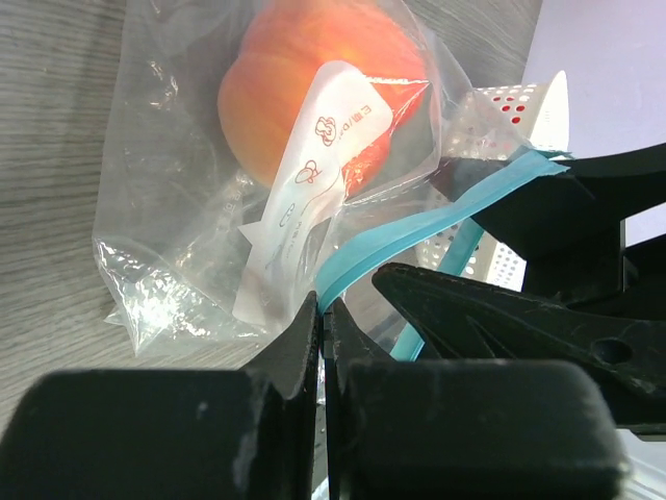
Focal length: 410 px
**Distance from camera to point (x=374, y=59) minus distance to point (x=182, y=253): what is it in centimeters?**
-4.0 cm

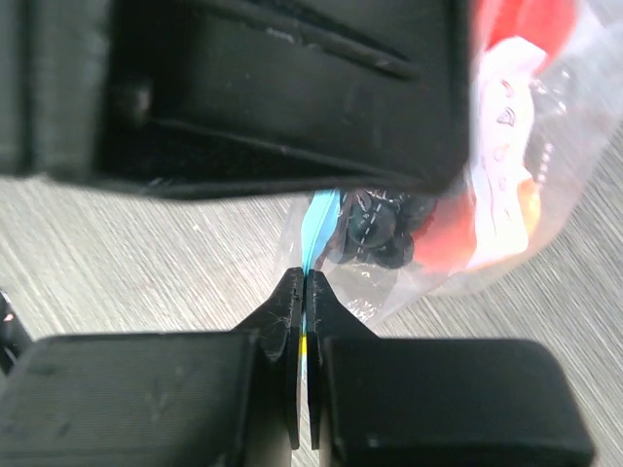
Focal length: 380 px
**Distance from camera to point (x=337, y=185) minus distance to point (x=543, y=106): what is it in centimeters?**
-13.0 cm

